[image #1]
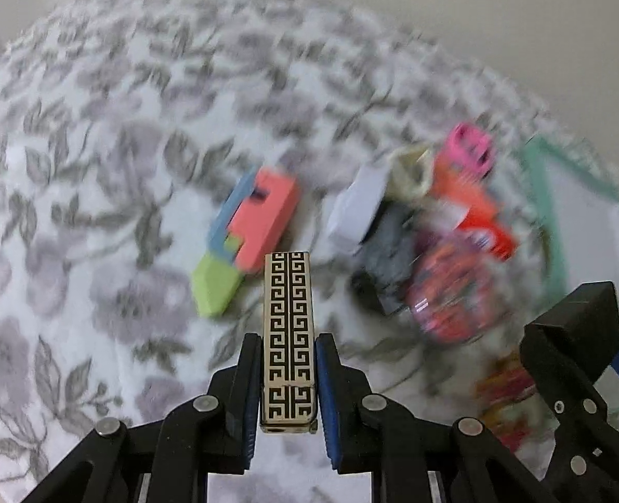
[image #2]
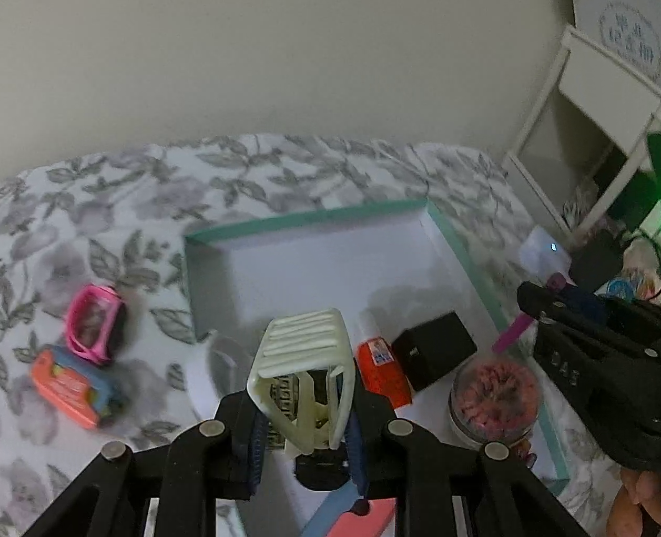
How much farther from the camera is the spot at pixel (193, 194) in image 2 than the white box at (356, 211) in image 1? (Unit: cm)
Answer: 10.6 cm
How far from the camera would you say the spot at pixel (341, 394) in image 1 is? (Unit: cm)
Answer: about 8.6 cm
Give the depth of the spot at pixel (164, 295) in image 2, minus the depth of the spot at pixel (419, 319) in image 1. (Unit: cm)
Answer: 3.6 cm
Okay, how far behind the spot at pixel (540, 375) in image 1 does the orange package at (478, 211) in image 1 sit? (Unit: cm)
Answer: about 13.7 cm
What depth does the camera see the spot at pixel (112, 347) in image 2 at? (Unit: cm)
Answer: about 19.4 cm
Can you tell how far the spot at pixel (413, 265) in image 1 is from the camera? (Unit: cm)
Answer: about 20.1 cm
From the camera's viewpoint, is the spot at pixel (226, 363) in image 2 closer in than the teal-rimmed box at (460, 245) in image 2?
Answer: yes
